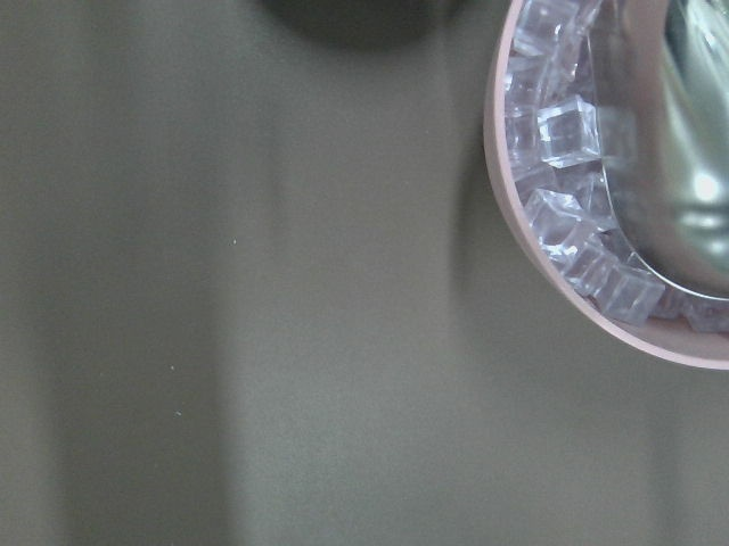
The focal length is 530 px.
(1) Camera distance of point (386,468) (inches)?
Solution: The z-distance from the camera to point (386,468) is 11.7 in.
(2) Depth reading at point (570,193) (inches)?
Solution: In camera coordinates, point (570,193) has a depth of 9.0 in.
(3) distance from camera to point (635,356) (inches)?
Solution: The distance from the camera to point (635,356) comes out to 12.0 in.
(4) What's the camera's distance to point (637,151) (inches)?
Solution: The estimated depth of point (637,151) from the camera is 8.6 in.
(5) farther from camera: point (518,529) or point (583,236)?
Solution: Of point (518,529) and point (583,236), the camera is farther from point (518,529).
